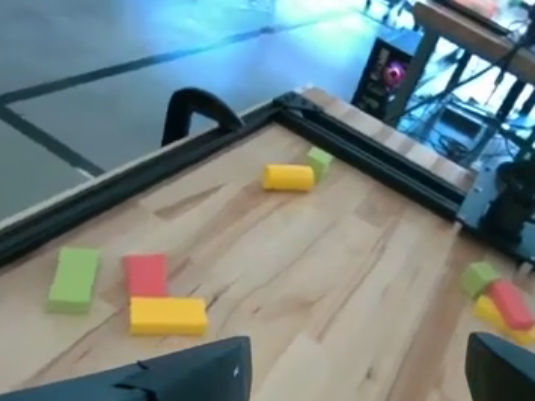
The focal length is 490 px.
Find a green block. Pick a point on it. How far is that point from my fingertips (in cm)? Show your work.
Where the fingertips would meet: at (360, 357), depth ≈ 11.0 cm
Green block: at (77, 266), depth ≈ 40.5 cm
Ahead = object depth − fingertip depth = 40.5 − 11.0 = 29.5 cm
Right of the fingertips ≈ -20.8 cm
Down from the fingertips ≈ -2.4 cm
Straight-line distance = √(ahead² + right² + down²) = √(29.5² + (-20.8)² + (-2.4)²) = 36.2 cm
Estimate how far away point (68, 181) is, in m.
1.749
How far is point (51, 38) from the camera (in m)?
2.440
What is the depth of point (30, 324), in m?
0.369
